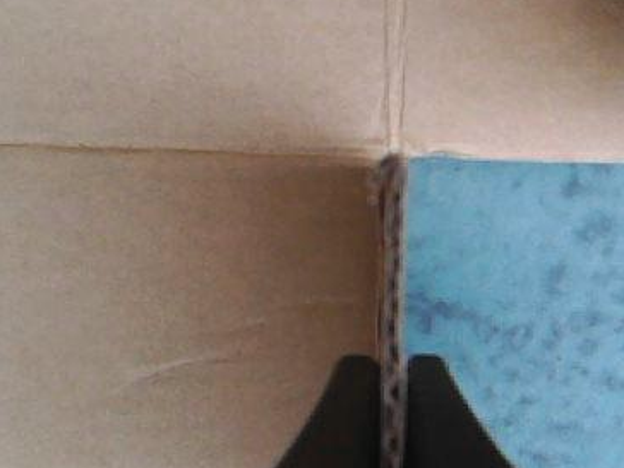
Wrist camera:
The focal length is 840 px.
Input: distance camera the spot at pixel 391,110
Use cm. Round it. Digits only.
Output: 16
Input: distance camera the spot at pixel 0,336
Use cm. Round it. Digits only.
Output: 16
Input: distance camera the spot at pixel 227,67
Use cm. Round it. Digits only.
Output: 16
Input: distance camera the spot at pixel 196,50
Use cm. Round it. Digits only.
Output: 16
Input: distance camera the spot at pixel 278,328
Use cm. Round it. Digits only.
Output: 17
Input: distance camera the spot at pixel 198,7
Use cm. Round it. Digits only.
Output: 16
